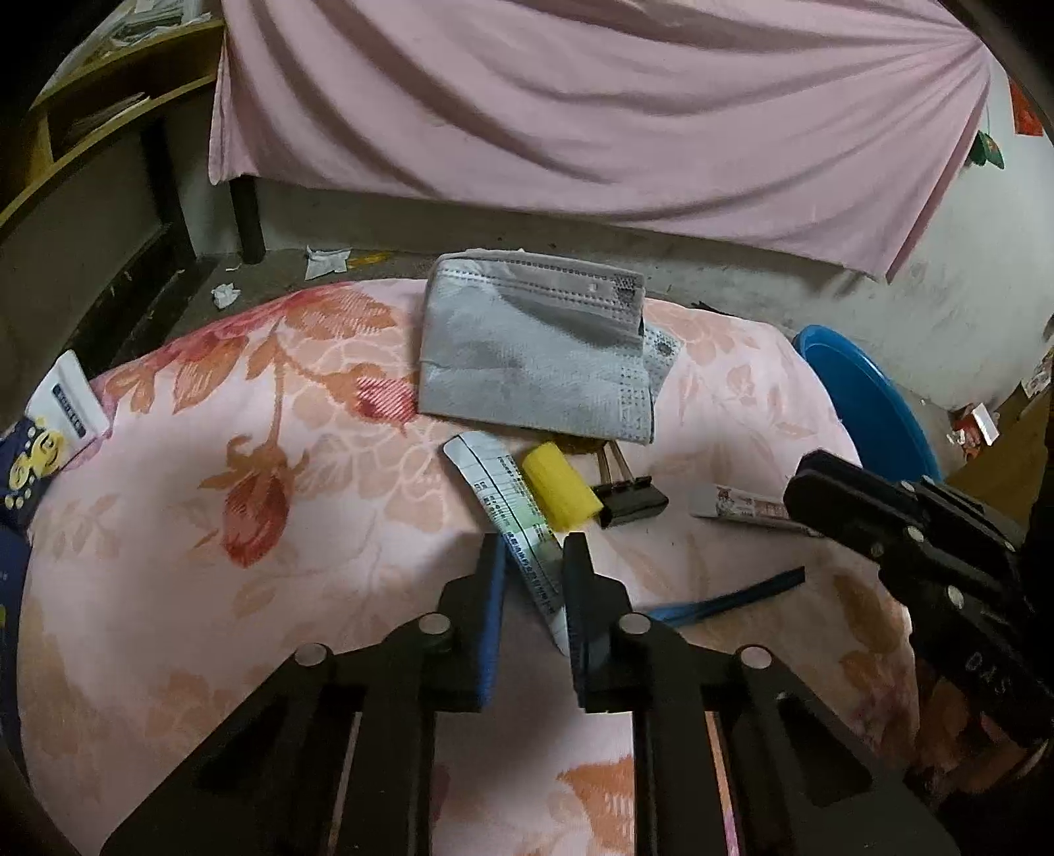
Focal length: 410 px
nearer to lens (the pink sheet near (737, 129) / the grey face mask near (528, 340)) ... grey face mask
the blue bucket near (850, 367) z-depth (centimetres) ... 35.1
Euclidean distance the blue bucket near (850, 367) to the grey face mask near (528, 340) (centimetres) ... 43.2
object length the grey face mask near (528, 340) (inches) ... 3.6
